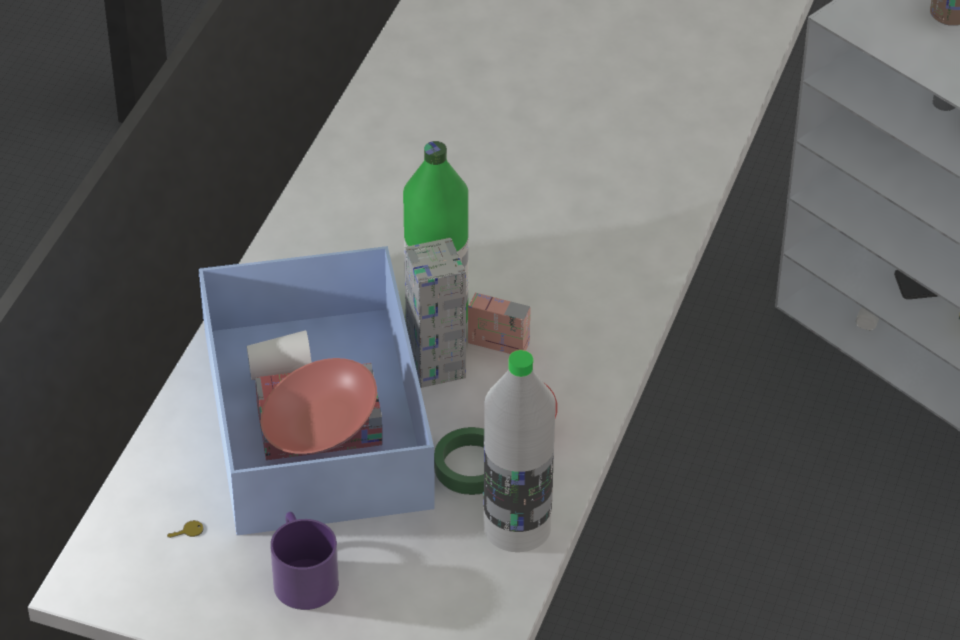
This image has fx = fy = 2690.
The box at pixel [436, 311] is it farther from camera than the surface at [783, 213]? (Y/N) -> N
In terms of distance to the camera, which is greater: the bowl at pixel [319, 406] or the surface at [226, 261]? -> the surface at [226, 261]
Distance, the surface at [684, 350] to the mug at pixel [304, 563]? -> 166 cm
